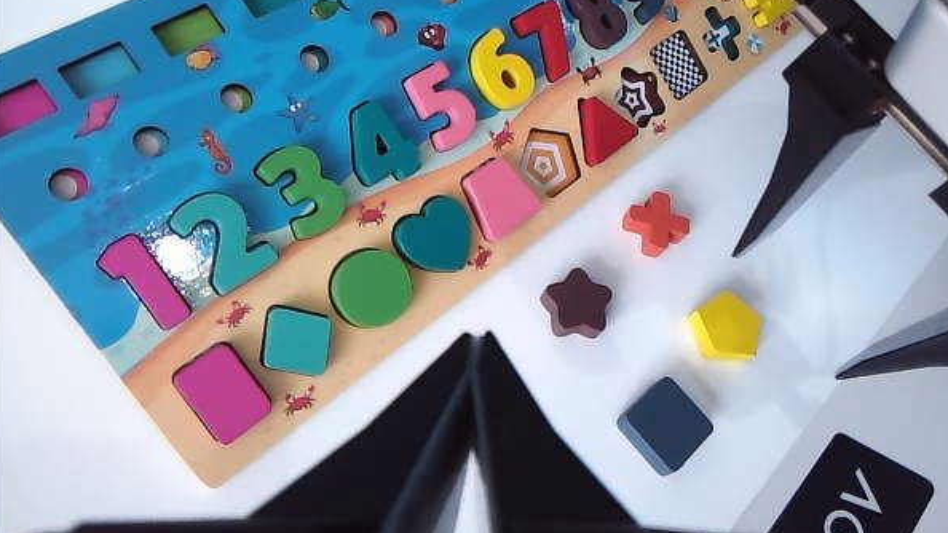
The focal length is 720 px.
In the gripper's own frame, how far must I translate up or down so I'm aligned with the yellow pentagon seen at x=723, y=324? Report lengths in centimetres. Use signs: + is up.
-13
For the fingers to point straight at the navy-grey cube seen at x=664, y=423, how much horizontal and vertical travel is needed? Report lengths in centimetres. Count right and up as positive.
[7, -15]
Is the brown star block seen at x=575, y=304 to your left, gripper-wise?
No.
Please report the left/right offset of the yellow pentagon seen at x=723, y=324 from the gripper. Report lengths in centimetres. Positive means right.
10
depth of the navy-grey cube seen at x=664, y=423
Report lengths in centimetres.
34
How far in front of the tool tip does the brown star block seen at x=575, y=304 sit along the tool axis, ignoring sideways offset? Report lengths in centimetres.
18
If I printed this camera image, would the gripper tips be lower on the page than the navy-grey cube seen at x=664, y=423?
No.
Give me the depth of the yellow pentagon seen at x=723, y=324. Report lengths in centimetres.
37
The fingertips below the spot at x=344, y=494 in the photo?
No.
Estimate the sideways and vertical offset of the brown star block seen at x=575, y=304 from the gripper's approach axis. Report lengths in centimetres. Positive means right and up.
[3, -11]
